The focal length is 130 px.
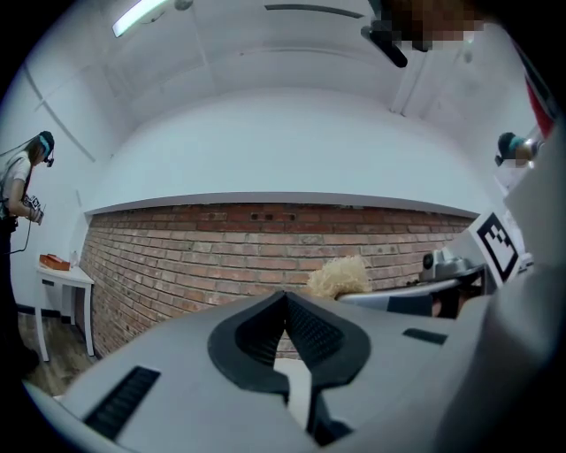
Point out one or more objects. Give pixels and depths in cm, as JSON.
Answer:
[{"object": "scrubber", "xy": [338, 276], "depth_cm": 10.4}]

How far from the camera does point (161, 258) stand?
1.959ft

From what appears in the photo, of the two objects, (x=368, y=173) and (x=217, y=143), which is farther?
(x=217, y=143)

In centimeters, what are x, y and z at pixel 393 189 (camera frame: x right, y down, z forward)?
(57.7, -19.0, 56.7)

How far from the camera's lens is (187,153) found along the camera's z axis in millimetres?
716

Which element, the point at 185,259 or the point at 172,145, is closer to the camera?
the point at 185,259

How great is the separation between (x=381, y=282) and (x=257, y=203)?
2.442ft

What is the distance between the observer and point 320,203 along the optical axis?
25.03 inches

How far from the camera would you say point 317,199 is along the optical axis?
607 mm

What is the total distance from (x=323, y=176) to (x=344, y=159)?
0.196 metres

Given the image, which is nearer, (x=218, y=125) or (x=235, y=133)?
(x=235, y=133)

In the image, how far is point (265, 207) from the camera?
69.5cm

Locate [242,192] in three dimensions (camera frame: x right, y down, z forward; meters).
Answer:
(-0.182, -0.152, 0.575)

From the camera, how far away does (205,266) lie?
0.583 metres

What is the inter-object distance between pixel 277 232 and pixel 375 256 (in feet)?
1.656

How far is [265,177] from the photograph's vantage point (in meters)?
0.597

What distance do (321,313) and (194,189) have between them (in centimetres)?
73.9

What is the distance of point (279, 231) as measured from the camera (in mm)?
643
